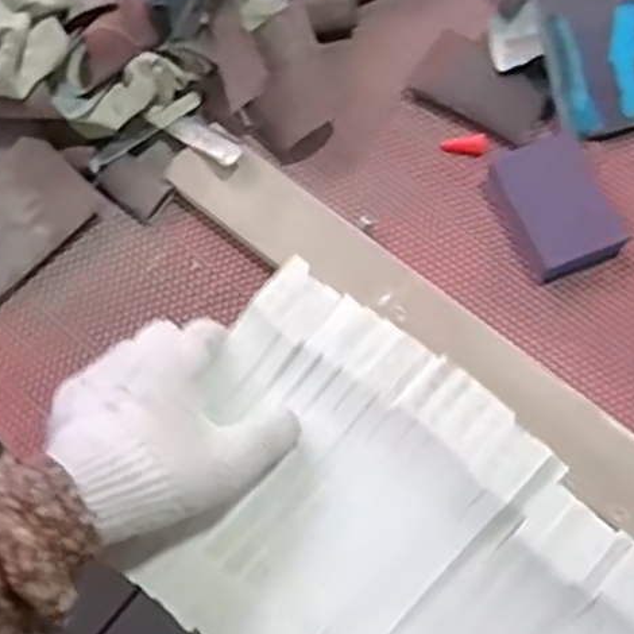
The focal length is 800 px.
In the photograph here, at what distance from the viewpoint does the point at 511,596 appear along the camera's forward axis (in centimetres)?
41.4

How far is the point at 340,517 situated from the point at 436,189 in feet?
1.02

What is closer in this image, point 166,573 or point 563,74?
point 166,573

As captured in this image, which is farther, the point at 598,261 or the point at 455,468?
the point at 598,261

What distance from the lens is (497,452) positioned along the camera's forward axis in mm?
418

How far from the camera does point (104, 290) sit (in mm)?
625

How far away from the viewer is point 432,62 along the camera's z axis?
665 millimetres

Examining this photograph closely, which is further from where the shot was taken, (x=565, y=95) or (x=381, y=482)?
(x=565, y=95)

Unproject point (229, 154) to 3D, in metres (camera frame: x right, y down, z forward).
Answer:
(-0.068, -0.126, 0.621)

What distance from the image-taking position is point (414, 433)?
1.413 feet

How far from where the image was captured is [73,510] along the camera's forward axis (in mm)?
357

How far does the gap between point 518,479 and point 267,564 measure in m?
0.14

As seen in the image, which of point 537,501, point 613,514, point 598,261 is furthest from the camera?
point 598,261

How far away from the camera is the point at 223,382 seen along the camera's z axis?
1.487 ft

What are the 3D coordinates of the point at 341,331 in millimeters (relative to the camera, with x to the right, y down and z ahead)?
(14, 8, 447)

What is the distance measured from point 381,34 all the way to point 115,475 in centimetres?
47.3

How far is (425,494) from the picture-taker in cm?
42.4

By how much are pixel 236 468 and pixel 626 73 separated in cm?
44.4

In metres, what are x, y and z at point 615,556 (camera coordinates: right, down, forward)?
(0.151, 0.121, 0.409)

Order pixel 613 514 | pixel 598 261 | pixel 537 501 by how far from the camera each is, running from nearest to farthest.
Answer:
pixel 537 501
pixel 613 514
pixel 598 261

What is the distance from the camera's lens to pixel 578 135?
63.7 cm

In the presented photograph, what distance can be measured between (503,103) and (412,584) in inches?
15.75

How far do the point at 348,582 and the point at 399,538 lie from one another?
1.39 inches
